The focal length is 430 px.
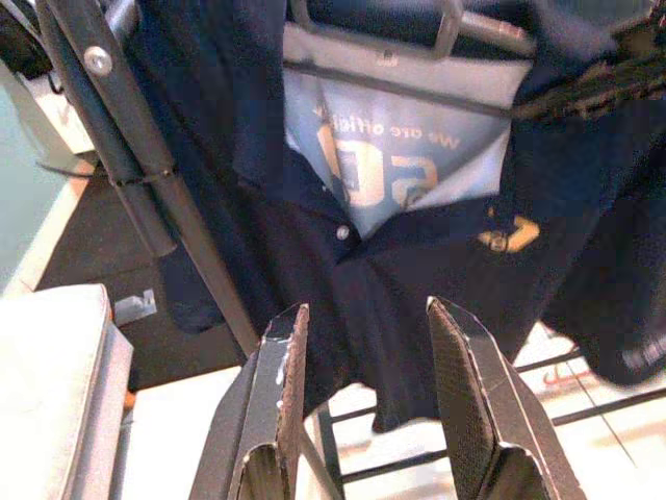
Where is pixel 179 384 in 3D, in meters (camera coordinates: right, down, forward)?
(-0.357, 0.307, 0.955)

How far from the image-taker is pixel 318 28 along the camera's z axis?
0.734 feet

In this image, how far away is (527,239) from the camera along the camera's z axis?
1.070 feet

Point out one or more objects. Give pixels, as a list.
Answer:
- hanger (416, 31)

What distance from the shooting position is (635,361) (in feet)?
1.236

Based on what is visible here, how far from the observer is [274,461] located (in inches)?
2.66

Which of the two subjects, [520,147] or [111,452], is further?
[111,452]

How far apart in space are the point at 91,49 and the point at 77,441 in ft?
2.100

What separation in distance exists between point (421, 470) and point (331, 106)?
74.0 cm

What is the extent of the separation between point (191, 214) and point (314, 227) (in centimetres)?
10.3

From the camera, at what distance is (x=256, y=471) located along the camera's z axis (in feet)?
0.218

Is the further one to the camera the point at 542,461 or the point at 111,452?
the point at 111,452

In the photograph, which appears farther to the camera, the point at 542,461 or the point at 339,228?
the point at 339,228

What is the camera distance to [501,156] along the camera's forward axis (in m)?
0.277

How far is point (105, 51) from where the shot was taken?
0.618 feet

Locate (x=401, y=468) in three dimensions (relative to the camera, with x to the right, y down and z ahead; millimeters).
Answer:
(124, 412, 792)

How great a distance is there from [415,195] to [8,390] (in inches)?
27.86

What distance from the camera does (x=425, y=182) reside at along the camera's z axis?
306 millimetres
